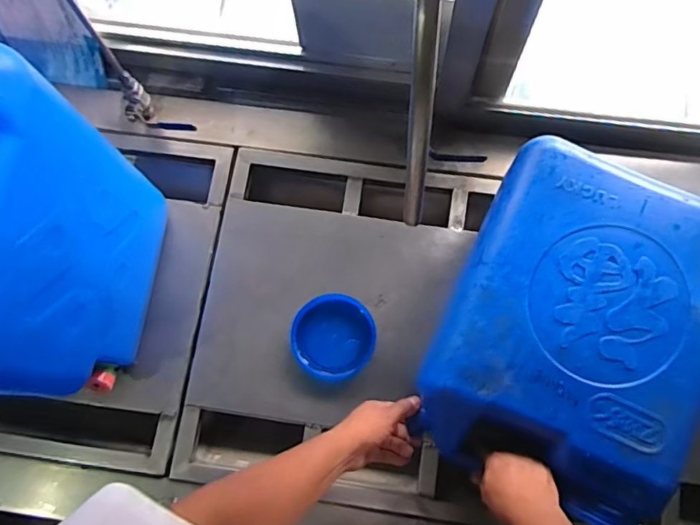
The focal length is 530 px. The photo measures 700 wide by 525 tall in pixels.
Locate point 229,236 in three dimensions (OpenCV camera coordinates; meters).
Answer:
(-0.192, -0.041, 0.858)

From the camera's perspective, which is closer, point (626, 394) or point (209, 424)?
point (626, 394)

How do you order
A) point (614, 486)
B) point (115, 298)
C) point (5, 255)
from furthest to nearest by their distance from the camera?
point (115, 298) → point (614, 486) → point (5, 255)

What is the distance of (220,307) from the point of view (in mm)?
828

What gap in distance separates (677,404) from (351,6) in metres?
0.70

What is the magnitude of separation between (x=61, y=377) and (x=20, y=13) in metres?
0.64

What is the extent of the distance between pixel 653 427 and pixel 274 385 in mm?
512

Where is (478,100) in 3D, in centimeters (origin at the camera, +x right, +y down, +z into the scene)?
(20.4, -25.5, 83.9)

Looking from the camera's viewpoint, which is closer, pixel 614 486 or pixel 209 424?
pixel 614 486

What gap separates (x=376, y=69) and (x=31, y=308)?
0.62 m

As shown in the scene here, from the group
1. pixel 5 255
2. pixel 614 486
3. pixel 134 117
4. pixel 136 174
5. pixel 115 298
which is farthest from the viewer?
pixel 134 117

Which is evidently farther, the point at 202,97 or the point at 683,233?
the point at 202,97

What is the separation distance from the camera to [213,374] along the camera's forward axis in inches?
31.54

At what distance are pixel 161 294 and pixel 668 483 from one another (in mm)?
728

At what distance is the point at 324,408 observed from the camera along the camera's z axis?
78.5 cm

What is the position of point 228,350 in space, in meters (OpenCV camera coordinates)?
(-0.186, 0.136, 0.810)

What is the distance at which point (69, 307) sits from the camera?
596 mm

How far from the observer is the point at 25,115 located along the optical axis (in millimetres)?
521

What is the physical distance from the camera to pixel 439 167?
86.0 centimetres

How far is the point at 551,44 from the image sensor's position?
1.00 m

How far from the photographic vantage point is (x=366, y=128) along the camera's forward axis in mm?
934

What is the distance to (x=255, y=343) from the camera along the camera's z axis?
814 millimetres

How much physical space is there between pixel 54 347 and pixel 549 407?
56.5 cm
